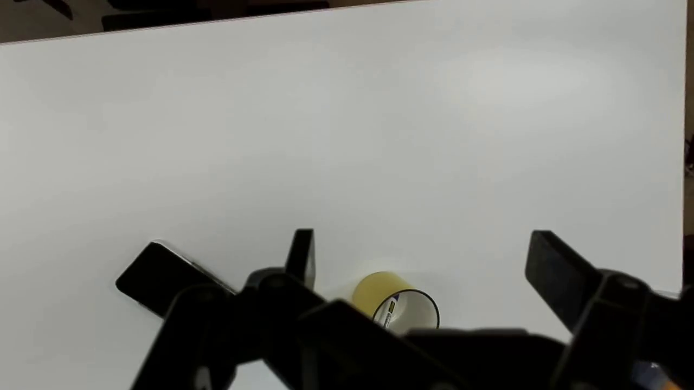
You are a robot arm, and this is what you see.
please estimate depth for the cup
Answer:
20.2in.
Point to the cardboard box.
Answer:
I can't answer that: there isn't a cardboard box in the photo.
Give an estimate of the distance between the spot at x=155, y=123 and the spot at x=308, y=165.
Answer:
I'd say 7.2in.
